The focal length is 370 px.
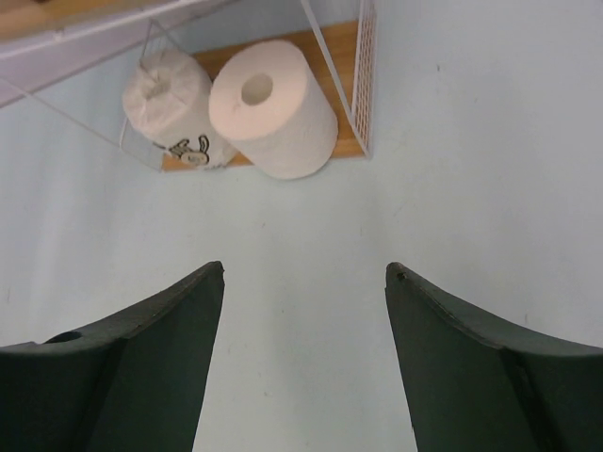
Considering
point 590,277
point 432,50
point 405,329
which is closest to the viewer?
point 405,329

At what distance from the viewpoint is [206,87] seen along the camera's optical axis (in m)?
0.398

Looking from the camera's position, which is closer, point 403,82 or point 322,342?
point 322,342

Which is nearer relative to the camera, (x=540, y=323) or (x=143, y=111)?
(x=540, y=323)

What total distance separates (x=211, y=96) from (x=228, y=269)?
19.8cm

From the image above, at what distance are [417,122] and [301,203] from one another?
0.527ft

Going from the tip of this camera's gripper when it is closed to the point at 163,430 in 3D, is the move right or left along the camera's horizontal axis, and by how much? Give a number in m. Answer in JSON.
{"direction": "left", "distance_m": 0.034}

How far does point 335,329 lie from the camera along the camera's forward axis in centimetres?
38.2

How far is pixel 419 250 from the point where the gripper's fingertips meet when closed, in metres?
0.256

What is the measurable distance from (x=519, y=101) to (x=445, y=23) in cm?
13.9

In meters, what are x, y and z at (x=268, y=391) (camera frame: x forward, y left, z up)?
(0.387, 0.038, -0.177)

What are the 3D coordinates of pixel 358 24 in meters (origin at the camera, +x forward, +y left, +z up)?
(0.468, -0.070, 0.257)

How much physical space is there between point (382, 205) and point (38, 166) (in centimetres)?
59.4

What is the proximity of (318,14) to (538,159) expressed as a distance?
0.346 m

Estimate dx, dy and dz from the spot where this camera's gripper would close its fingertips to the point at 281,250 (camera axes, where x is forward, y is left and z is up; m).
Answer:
(0.278, 0.025, -0.012)

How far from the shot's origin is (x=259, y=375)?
1.296 ft

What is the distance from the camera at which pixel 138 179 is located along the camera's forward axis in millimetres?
536

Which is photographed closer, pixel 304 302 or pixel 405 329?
pixel 405 329

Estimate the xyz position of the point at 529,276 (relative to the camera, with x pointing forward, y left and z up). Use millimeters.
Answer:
(336, -208, -48)

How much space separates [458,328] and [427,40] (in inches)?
17.71

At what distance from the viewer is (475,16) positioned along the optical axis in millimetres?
429

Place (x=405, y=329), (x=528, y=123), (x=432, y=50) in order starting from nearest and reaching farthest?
1. (x=405, y=329)
2. (x=528, y=123)
3. (x=432, y=50)

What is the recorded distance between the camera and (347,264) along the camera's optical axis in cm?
39.7

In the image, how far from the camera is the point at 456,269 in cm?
35.9

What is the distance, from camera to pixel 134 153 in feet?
1.816

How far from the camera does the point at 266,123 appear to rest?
0.338 m

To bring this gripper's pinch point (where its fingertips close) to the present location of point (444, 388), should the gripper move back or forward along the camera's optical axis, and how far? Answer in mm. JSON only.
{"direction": "back", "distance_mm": 63}
